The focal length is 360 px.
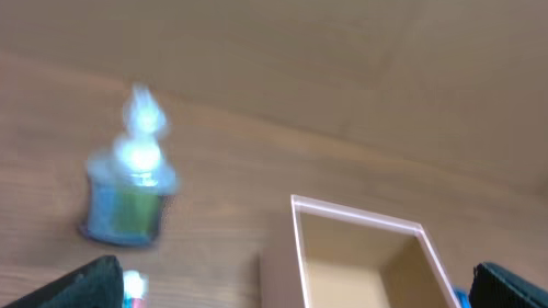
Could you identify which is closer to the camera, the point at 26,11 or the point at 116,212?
the point at 116,212

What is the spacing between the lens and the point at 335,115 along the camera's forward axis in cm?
73.2

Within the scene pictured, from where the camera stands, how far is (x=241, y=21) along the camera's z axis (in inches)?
23.09

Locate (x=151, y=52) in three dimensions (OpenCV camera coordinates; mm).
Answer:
(-202, -170, 605)

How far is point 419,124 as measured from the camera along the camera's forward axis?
2.535 ft

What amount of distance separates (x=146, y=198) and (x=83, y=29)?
0.368 metres

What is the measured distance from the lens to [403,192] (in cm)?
69.9

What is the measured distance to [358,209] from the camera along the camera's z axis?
0.601 metres

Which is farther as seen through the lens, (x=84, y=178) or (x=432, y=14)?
(x=432, y=14)

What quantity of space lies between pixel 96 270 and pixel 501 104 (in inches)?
34.79

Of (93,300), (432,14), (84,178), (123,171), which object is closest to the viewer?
(93,300)

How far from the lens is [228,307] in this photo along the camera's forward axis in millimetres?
387

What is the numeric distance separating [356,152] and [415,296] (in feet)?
1.231

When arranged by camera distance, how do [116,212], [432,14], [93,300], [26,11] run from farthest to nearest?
[432,14]
[26,11]
[116,212]
[93,300]

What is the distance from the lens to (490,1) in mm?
604

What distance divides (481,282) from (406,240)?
39.6 centimetres

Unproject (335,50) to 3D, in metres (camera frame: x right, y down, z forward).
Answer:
(0.114, -0.188, 0.638)

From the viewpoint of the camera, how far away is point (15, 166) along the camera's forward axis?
0.426 m

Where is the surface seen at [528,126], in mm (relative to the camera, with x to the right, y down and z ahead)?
(619, -66, 813)

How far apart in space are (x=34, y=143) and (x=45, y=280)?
0.197m

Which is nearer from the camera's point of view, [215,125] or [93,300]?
[93,300]

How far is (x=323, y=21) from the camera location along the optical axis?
601 mm

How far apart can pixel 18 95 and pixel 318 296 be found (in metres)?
0.488
